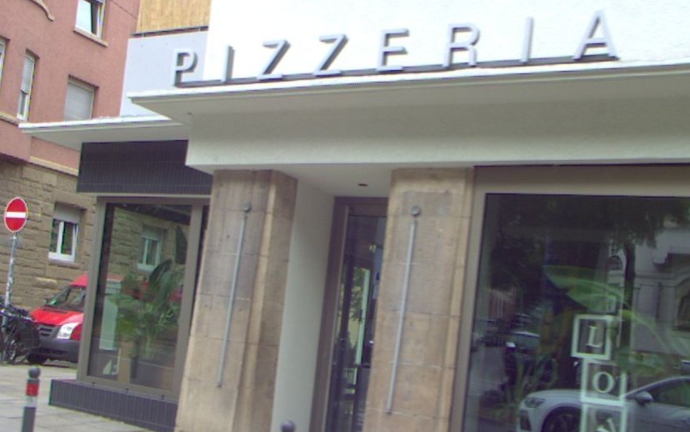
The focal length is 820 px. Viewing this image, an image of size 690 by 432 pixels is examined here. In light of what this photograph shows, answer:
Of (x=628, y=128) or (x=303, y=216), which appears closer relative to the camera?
(x=628, y=128)

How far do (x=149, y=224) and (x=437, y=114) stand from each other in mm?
20230

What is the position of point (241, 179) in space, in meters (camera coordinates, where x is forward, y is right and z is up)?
(7.39, -0.94, 0.30)

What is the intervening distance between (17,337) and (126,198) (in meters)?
6.64

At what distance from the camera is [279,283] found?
23.9ft

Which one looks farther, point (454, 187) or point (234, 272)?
point (234, 272)

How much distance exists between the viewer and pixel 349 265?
8.35 meters

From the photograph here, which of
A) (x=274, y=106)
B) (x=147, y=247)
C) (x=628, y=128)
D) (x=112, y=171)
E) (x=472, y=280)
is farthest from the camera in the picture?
(x=147, y=247)

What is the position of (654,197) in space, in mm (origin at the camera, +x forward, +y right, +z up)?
(5745, 2112, 111)

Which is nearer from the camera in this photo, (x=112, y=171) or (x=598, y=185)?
(x=598, y=185)

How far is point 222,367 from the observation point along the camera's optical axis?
7.04m

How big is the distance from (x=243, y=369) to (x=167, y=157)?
110 inches

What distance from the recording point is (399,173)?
6670 mm

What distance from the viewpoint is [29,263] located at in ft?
77.7

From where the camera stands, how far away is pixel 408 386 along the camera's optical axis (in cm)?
621

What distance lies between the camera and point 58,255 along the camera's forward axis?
82.3 ft

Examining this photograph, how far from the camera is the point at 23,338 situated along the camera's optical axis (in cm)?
1458

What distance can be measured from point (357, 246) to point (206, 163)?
5.45 ft

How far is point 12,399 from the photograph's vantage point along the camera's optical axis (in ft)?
30.7

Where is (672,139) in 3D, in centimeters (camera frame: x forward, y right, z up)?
(561, 217, 47)

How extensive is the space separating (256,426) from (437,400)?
5.89ft

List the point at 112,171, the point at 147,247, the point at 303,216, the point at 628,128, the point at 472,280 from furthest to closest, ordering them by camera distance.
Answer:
1. the point at 147,247
2. the point at 112,171
3. the point at 303,216
4. the point at 472,280
5. the point at 628,128

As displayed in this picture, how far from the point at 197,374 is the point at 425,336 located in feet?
7.15
